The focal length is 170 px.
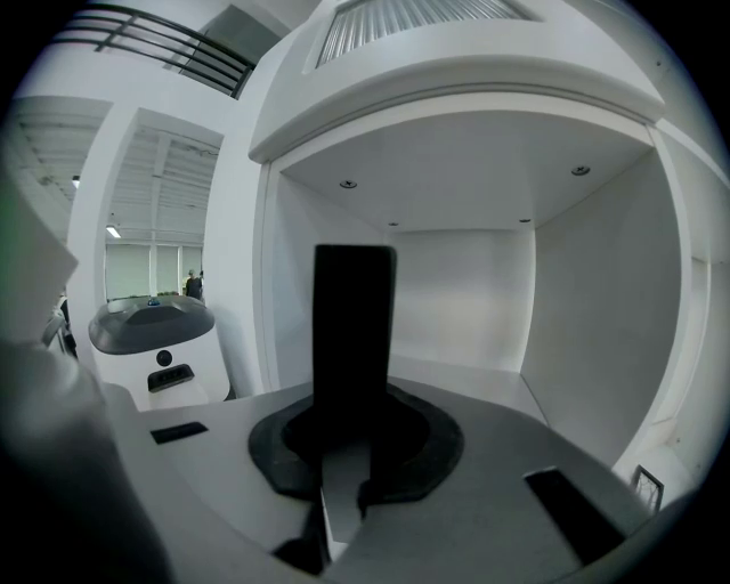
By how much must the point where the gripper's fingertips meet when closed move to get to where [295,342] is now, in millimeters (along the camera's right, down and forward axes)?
(-53, -6, 35)

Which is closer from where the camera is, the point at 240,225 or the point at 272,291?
the point at 272,291

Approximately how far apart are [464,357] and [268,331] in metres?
0.290

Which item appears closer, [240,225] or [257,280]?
[257,280]

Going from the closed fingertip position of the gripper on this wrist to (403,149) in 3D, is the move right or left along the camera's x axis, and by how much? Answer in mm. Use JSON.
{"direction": "right", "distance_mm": 32}

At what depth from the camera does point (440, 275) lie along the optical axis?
273 mm

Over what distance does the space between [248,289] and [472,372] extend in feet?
2.431

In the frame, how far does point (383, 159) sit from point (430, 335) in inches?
10.68

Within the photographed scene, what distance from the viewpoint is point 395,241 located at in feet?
1.010

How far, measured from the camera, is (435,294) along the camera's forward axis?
0.916ft

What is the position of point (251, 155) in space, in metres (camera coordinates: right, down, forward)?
(-0.097, -0.115, 0.110)

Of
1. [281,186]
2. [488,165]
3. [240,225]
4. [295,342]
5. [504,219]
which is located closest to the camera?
[488,165]

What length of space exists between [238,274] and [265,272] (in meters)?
0.696

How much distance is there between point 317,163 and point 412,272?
232mm

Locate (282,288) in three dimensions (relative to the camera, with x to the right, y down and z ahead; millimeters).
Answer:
(-65, -1, 128)

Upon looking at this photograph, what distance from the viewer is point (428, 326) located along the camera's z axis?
0.287m

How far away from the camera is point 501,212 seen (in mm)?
164

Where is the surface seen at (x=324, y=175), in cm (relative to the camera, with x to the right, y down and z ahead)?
(-3.2, -9.2, 12.2)

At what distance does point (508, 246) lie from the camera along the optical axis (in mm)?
219

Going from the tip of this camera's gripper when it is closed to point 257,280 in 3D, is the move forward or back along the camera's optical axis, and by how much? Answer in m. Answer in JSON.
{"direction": "forward", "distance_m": 0.021}

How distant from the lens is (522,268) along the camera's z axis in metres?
0.208

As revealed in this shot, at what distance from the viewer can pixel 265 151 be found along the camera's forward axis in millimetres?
106

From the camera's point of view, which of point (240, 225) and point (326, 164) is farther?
point (240, 225)

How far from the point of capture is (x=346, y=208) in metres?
0.189

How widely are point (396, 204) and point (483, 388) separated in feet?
0.873

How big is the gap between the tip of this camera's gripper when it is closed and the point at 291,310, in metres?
0.071

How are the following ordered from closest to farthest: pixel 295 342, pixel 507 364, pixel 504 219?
1. pixel 295 342
2. pixel 504 219
3. pixel 507 364
